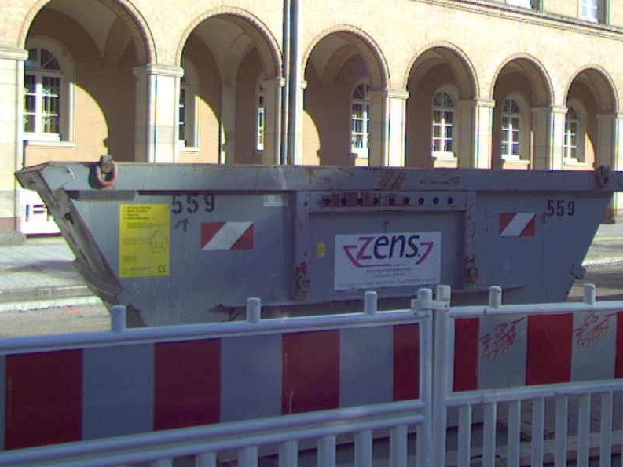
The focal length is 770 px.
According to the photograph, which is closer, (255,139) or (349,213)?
(349,213)

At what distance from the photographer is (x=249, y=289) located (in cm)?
412

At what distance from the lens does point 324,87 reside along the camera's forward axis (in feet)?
71.0

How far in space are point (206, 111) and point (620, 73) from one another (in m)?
13.3

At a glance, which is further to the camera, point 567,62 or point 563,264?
point 567,62

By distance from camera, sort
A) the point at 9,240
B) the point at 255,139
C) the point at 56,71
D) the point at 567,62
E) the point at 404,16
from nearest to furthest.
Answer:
the point at 9,240, the point at 56,71, the point at 404,16, the point at 255,139, the point at 567,62

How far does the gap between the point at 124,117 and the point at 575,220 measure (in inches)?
591

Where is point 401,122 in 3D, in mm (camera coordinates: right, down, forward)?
(2758, -3229, 23258)

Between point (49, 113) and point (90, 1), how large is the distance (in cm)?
267

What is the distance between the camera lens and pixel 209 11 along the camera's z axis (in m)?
16.4

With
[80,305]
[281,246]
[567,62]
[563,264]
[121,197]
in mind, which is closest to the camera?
[121,197]

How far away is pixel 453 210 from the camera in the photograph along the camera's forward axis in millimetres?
4583

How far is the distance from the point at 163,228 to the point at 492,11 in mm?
18775

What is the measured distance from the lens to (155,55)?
50.8 feet

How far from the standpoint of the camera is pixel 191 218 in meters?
3.96

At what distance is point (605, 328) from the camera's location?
26.2 ft

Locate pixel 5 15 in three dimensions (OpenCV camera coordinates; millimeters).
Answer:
(-5435, -3740, 13758)

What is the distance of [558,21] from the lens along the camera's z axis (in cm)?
2220

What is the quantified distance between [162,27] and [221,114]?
4589 millimetres

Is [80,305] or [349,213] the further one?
[80,305]

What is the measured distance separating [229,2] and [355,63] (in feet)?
21.5

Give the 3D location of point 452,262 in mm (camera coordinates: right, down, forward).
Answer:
(838, 163, 4594)

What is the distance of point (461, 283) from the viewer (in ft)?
15.1
